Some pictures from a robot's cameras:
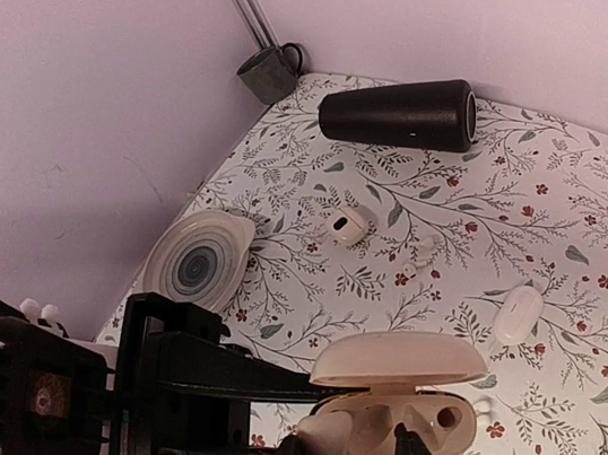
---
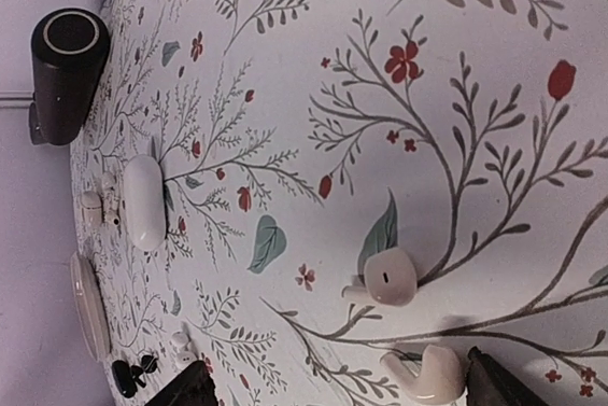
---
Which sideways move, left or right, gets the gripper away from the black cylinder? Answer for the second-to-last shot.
left
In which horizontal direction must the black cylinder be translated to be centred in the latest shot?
right
